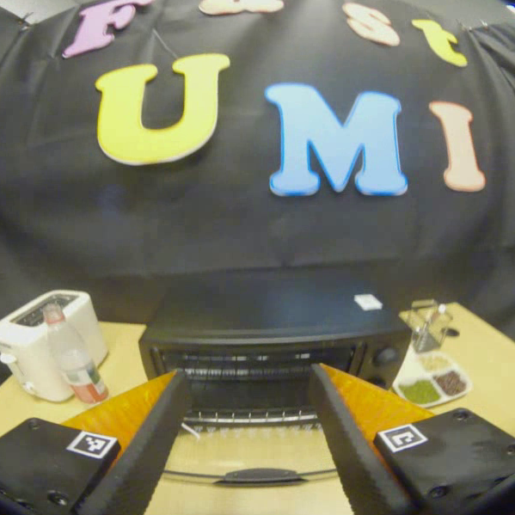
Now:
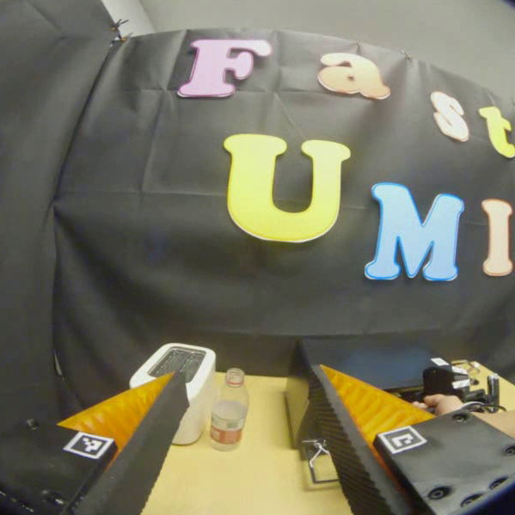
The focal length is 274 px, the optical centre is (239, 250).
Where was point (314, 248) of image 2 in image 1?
[201, 167]
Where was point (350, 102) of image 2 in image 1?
[235, 20]
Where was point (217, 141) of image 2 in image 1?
[91, 85]
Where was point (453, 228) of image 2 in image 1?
[390, 129]
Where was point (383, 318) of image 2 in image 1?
[308, 246]
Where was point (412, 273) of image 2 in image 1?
[339, 185]
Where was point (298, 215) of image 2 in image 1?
[170, 130]
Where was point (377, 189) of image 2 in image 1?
[272, 91]
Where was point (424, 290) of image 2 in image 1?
[362, 207]
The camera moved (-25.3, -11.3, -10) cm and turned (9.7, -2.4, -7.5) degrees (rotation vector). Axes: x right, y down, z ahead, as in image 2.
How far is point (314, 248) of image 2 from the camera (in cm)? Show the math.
In image 1: (201, 167)
Lens distortion: too large to triangulate
Estimated depth ≈ 73.0 cm
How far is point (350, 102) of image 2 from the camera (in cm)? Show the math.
In image 1: (235, 20)
Lens distortion: too large to triangulate
Estimated depth ≈ 70.1 cm
